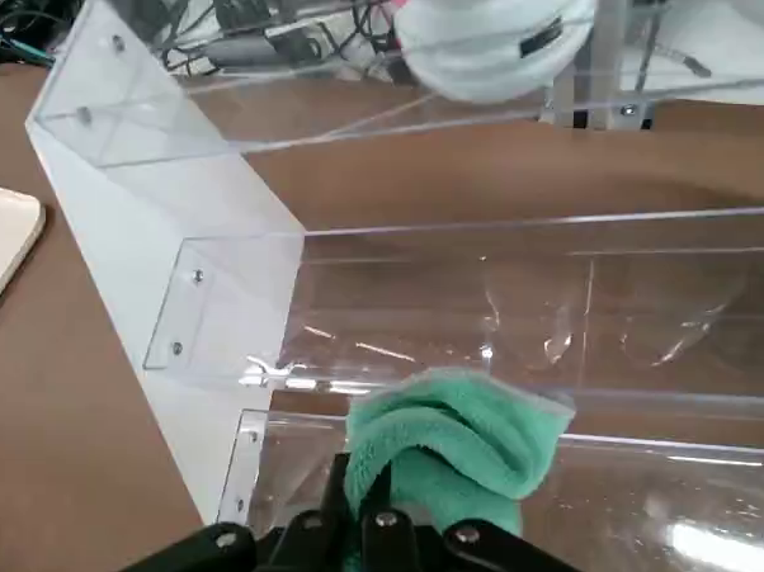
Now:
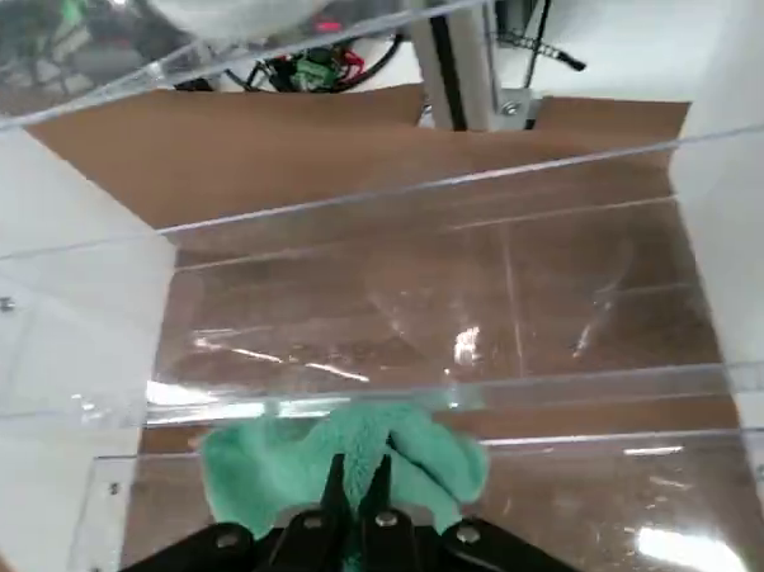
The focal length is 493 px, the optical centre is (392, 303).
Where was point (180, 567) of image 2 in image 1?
on the gripper
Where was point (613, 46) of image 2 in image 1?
[729, 50]
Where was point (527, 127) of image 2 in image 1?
[644, 127]
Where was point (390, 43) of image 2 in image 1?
hidden
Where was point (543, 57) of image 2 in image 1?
[657, 59]
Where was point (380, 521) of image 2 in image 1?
on the gripper
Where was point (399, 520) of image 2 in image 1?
on the gripper
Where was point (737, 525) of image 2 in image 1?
out of view
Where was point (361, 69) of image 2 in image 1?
hidden
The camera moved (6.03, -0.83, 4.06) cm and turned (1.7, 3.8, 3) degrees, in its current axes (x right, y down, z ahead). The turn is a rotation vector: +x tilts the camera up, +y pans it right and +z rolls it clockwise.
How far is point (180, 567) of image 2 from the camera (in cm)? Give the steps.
Match in image 1: it moves with the camera, so can't triangulate
Estimated depth ≈ 9.4 cm
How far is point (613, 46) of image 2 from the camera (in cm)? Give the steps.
Match in image 1: (729, 50)
Lens distortion: small
Without the rotation = (729, 50) rotated by (-1.7, -3.8, -3) degrees = (666, 62)
Parallax in x = 666 − 613 = 53 px
Pixels from centre = 666 − 392 = 274 px
Depth = (focal length × move right − pixels from centre × move ahead) / parallax = (493 × 6.03 − 274 × 4.06) / 53 = (2972.79 − 1112.44) / 53 = 1860.35 / 53 = 35.1 cm
